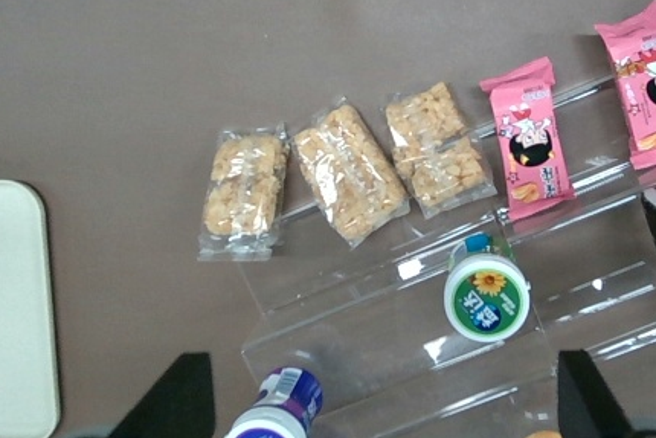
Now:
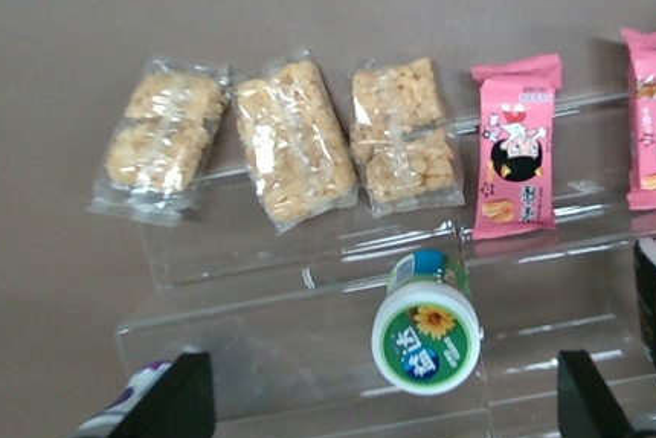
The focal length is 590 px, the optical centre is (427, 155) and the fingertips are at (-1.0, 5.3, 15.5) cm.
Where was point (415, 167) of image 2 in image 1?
[451, 171]
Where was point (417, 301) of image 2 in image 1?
[473, 269]
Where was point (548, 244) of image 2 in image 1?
[572, 211]
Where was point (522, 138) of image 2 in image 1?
[532, 130]
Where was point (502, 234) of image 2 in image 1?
[533, 211]
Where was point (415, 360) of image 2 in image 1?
[481, 316]
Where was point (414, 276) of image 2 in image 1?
[467, 254]
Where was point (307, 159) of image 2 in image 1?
[363, 184]
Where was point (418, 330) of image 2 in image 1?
[479, 292]
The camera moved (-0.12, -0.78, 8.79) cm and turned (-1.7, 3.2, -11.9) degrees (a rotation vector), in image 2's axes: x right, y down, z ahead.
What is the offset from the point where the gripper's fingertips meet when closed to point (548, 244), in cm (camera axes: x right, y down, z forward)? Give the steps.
Match in image 1: (572, 211)
Lens distortion: small
Without the rotation = (572, 211) rotated by (1.7, -3.2, 11.9) degrees = (525, 218)
Shift in y = 218 − 244 = -26 px
Pixels from centre = 218 − 155 = 63 px
Depth = (focal length × move down − pixels from centre × move ahead) ÷ shift = (590 × (-0.78) − 63 × 8.79) ÷ (-26) = (-460.2 − 553.77) ÷ (-26) = -1013.97 ÷ (-26) = 39.0 cm
Right of the camera = (x − centre x) × depth ÷ focal length = (548 − 427) × 39.0 ÷ 590 = 8.0 cm
Down from the camera = (y − centre y) × depth ÷ focal length = (244 − 155) × 39.0 ÷ 590 = 5.9 cm
Offset = (right, down, depth) − fingertips = (8.0, 5.9, 39.0) − (-1.0, 5.3, 15.5) = (9.0, 0.6, 23.5) cm
Between the fingers? no
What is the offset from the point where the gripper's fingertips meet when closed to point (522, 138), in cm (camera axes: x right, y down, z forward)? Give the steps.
Match in image 1: (532, 130)
Lens distortion: small, but the point shifts too little to triangulate reliably
Estimated depth ≈ 38.1 cm
Right of the camera = (x − centre x) × depth ÷ focal length = (522 − 427) × 38.1 ÷ 590 = 6.1 cm
Down from the camera = (y − centre y) × depth ÷ focal length = (138 − 155) × 38.1 ÷ 590 = -1.1 cm
Offset = (right, down, depth) − fingertips = (6.1, -1.1, 38.1) − (-1.0, 5.3, 15.5) = (7.1, -6.4, 22.6) cm
Between the fingers? no
